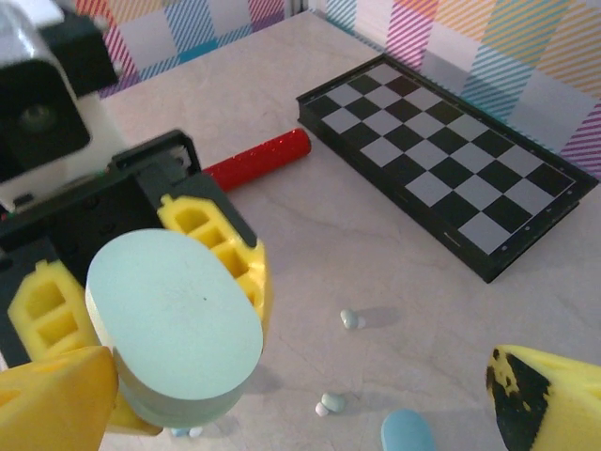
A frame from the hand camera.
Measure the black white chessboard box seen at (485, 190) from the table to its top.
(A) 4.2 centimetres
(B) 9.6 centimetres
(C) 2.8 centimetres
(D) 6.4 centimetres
A
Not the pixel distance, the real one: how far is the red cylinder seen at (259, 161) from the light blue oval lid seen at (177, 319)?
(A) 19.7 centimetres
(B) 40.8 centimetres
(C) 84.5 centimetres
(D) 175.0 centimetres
B
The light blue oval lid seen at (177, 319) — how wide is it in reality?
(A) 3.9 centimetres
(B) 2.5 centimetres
A
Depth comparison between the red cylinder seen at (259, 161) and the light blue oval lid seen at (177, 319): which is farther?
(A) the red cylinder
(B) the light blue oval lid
A
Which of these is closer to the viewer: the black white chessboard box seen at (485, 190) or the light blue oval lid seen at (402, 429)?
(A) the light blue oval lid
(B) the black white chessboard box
A
